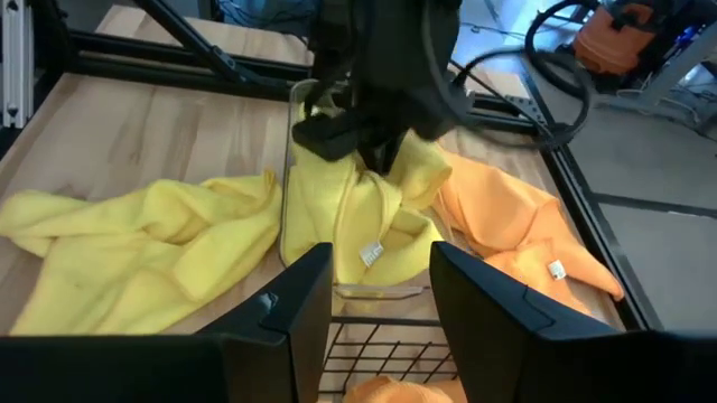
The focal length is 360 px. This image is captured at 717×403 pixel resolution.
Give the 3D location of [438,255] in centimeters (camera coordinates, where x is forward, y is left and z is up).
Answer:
(10.0, -2.2, -1.6)

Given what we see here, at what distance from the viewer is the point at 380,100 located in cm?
31.2

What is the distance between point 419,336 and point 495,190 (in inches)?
8.74

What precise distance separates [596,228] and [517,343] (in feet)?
1.762

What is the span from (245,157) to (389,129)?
21.6cm

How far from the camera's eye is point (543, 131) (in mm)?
605

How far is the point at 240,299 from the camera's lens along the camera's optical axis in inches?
14.15

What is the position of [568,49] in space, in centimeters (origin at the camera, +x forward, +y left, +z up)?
(259.4, -152.3, 106.4)

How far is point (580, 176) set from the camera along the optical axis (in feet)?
6.152

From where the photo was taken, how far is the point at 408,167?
374 millimetres

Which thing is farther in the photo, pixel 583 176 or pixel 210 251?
pixel 583 176

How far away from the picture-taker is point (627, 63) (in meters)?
2.446

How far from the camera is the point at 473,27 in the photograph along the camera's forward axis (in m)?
2.653

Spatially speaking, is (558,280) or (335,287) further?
(558,280)

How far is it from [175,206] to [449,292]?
33.9 centimetres

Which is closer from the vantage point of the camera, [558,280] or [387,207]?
[387,207]

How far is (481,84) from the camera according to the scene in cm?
67.0
